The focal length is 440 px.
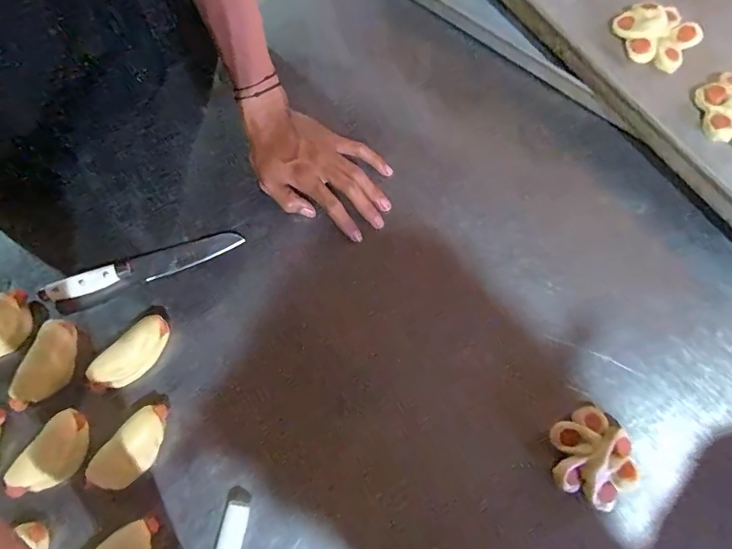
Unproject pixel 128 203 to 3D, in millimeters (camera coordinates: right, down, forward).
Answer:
(-269, -81, 497)

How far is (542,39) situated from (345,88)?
237mm

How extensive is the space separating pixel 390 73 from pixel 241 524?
0.53 meters

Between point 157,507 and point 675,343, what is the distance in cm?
53.3

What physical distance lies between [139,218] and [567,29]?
1.700 feet

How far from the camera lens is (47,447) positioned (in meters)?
0.41

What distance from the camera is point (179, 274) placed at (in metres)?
0.47

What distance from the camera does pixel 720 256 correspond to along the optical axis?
1.541 ft

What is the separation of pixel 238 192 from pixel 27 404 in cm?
30.4

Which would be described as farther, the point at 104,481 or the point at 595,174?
the point at 595,174

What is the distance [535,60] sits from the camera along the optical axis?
0.54 m

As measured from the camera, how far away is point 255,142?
487 mm

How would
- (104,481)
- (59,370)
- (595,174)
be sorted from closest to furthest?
(104,481) < (59,370) < (595,174)

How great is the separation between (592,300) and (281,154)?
365 mm

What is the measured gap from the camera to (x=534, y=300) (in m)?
0.46

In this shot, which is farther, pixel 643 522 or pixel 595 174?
pixel 595 174

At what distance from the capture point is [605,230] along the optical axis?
48.8 centimetres

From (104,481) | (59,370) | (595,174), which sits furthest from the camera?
(595,174)

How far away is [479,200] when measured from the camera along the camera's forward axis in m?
0.51

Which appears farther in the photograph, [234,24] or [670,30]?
[670,30]

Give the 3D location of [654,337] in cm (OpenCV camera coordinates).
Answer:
(29.3, 6.4, 44.5)

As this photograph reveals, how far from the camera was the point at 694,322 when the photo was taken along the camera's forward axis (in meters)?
0.45

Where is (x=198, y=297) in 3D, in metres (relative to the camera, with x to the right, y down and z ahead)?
(-0.181, 0.025, 0.473)
